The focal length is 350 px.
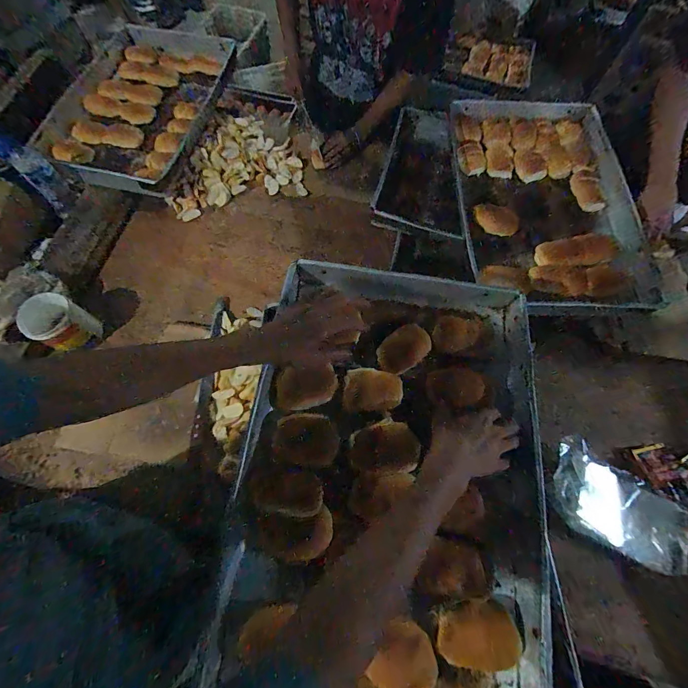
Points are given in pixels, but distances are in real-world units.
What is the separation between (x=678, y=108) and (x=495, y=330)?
82.3cm

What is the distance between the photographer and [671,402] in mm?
775

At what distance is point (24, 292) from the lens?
32.01 inches

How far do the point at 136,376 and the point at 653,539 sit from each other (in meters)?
1.090

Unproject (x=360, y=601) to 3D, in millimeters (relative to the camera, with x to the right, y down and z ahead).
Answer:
(23, 337, 460)

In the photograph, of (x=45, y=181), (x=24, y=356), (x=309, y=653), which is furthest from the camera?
(x=45, y=181)

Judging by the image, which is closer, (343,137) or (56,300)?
(56,300)

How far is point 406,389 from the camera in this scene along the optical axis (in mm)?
542

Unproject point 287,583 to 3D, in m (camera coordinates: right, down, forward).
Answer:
(-0.075, 0.320, 0.468)

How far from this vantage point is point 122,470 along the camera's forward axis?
0.740m

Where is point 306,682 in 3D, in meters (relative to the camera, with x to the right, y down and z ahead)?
(-0.043, 0.393, 0.410)

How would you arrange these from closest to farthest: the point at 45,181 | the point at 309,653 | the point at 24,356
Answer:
the point at 309,653 → the point at 24,356 → the point at 45,181

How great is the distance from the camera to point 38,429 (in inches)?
30.15

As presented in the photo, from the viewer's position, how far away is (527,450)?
47.0 cm

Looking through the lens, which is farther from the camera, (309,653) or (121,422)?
(121,422)

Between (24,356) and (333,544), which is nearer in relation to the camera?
(333,544)

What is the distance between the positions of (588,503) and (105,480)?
95.5 cm

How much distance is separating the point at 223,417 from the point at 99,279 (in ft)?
1.762

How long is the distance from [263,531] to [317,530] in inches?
2.99

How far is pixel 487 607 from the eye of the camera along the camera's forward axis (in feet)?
1.440

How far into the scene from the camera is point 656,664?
23.44 inches

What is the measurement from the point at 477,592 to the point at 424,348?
33.7cm

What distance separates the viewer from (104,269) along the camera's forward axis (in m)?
0.917
